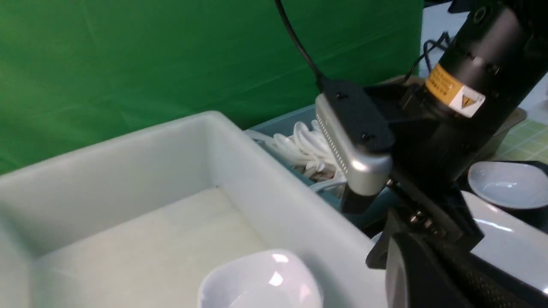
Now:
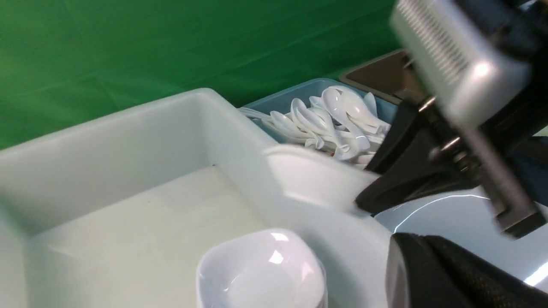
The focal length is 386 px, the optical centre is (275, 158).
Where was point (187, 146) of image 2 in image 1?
[193, 167]
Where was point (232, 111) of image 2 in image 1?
[238, 133]
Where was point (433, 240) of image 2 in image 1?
on the gripper
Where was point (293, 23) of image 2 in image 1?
[298, 50]
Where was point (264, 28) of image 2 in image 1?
[270, 55]
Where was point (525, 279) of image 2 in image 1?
hidden
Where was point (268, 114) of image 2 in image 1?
[271, 136]
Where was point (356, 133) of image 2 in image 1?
hidden
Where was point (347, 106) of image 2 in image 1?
hidden
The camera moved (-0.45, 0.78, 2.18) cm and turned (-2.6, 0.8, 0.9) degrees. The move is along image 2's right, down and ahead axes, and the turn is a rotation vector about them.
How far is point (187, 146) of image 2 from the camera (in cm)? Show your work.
Match in image 1: (193, 167)
Lens distortion: small
Corrected for the turn = (193, 167) rotated by (2.6, -0.8, -0.9) degrees = (187, 151)
Shift in y = 151 − 146 = 5 px, too small to triangulate
Depth ≈ 69.6 cm
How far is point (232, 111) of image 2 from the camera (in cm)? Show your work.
Match in image 1: (238, 133)
Lens distortion: small
Corrected for the turn = (238, 133) rotated by (2.6, -0.8, -0.9) degrees = (232, 116)
Shift in y = 116 − 111 = 5 px, too small to triangulate
Depth ≈ 61.2 cm
